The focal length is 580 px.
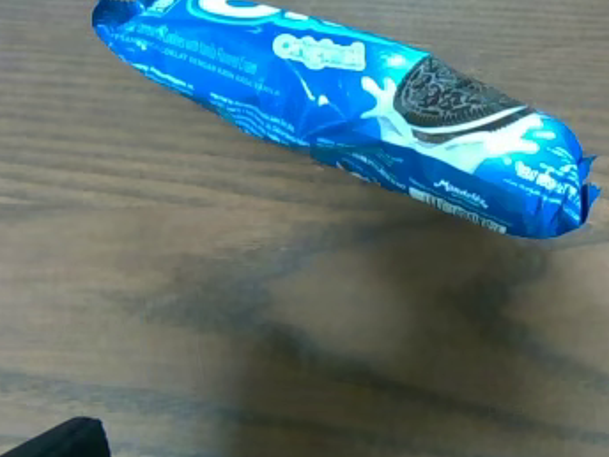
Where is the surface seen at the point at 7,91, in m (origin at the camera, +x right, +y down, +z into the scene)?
(-0.123, -0.057, 0.257)

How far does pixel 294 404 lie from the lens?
19.3 cm

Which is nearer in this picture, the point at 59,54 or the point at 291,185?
the point at 291,185

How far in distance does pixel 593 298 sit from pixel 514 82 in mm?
95

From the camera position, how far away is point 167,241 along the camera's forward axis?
22.2 centimetres

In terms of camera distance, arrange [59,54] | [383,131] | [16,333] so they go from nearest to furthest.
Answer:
[383,131]
[16,333]
[59,54]

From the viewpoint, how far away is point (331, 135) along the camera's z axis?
198 mm

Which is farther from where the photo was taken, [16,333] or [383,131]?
[16,333]

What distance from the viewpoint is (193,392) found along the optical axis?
0.199 m

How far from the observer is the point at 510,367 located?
188 millimetres

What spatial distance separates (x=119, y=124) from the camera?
0.244 metres

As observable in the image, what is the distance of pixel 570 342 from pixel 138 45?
183 mm

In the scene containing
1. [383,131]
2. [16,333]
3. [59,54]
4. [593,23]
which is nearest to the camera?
[383,131]

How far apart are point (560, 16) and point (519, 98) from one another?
0.156 feet

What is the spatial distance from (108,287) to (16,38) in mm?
128

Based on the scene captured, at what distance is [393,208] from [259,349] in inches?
2.81

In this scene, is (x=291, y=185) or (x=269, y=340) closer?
(x=269, y=340)

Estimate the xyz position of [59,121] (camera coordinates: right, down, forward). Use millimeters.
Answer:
(-99, -43, 248)

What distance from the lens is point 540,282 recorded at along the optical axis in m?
0.198

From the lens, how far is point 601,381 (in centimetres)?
18.2

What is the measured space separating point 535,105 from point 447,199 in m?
0.071

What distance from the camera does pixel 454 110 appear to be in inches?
7.18

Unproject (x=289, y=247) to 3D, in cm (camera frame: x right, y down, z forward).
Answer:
(-0.5, 0.7, 21.5)
